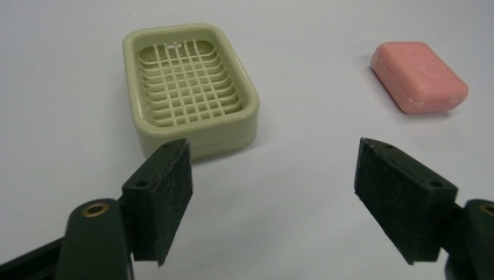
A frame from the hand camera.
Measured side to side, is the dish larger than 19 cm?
No.
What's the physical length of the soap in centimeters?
About 8.6 cm.
